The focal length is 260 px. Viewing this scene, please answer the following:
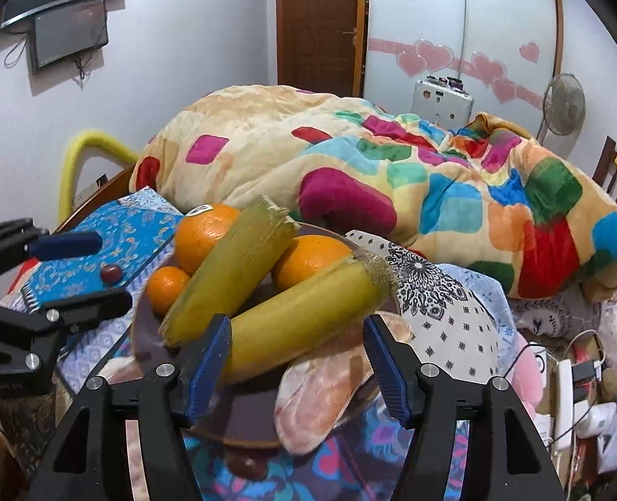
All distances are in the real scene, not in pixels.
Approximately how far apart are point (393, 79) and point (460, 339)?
1.909m

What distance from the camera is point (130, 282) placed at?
0.206 meters

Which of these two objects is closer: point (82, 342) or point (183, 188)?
point (82, 342)

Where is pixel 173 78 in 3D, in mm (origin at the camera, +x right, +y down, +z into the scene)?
(-830, -1092, 1180)

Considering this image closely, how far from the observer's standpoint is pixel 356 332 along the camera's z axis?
14.5cm

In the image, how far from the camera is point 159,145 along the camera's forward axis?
0.559 meters

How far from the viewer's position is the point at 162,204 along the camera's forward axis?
40.1 centimetres

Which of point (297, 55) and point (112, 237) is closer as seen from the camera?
point (112, 237)

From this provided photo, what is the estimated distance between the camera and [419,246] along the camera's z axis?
0.386 m

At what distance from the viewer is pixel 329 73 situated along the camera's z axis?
6.766 ft

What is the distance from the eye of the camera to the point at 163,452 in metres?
0.039

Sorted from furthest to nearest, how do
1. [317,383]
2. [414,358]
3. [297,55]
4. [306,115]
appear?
[297,55]
[306,115]
[317,383]
[414,358]

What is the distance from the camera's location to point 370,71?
1498 millimetres

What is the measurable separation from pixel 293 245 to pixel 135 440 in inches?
6.55

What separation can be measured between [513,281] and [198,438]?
0.471m

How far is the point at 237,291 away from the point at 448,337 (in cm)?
15.4

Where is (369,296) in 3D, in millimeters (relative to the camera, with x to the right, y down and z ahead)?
(30, 22, 123)

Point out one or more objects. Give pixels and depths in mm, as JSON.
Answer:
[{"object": "small dark fruit", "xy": [111, 273], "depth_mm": 197}]
